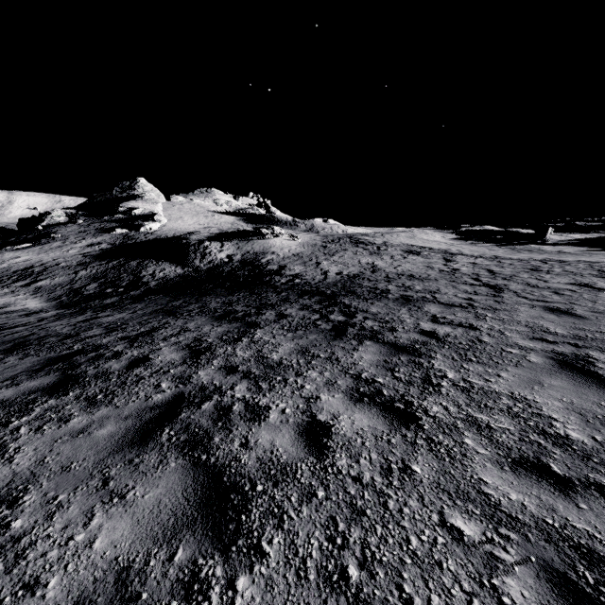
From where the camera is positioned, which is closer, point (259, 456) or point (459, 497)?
point (459, 497)

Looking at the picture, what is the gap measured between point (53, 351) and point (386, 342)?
24.4 feet

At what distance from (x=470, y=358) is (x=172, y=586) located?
4880 millimetres

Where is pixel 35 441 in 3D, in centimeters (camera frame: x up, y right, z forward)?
(-155, -298, 337)

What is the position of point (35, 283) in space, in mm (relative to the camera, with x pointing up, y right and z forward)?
(1512, -20843, 23609)

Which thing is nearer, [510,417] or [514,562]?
[514,562]

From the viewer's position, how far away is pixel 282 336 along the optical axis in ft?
22.6

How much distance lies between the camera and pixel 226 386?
4.48 metres

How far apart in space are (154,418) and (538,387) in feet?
16.4

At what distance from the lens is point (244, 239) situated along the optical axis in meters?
34.7

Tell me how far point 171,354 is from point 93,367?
136 cm

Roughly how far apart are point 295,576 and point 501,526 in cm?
147

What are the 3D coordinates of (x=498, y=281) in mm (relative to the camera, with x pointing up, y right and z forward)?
(895, 8257, 12734)

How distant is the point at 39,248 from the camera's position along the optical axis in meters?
37.3

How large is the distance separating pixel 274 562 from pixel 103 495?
1.60 metres

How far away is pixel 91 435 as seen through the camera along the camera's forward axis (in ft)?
11.3

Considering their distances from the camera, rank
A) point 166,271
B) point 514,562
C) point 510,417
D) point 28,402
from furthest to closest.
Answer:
point 166,271
point 28,402
point 510,417
point 514,562

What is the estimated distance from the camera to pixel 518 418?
3.37 meters

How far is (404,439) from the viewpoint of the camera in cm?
309

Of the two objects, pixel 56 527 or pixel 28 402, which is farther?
pixel 28 402

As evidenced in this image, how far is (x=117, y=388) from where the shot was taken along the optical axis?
462 centimetres

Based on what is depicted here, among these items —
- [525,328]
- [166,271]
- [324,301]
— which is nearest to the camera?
[525,328]

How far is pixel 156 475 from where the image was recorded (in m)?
2.74
